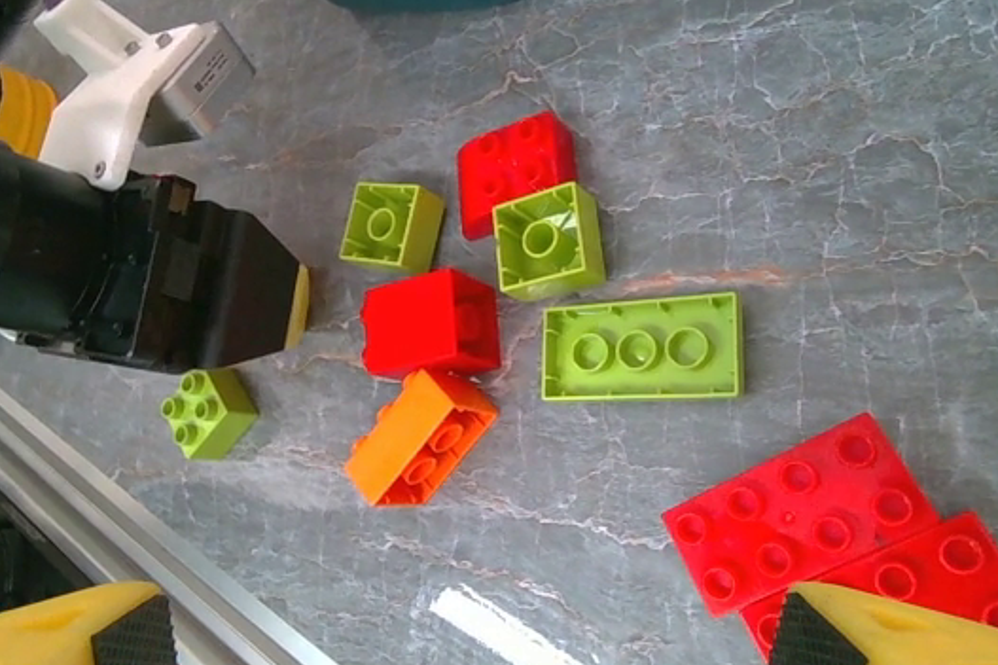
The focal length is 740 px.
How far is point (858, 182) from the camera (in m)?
0.221
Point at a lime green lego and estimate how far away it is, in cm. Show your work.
Location: (671, 345)
Edge pixels: (544, 352), (741, 344)
Span in pixels = sqrt((741 - 544)^2 + (352 - 344)^2) = 197 px
Actual span ≈ 6.5 cm
Depth = focal length * actual span / span in pixels = 740 * 6.5 / 197 = 24.4 cm
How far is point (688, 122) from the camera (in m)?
0.253
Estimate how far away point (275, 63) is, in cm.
37.4
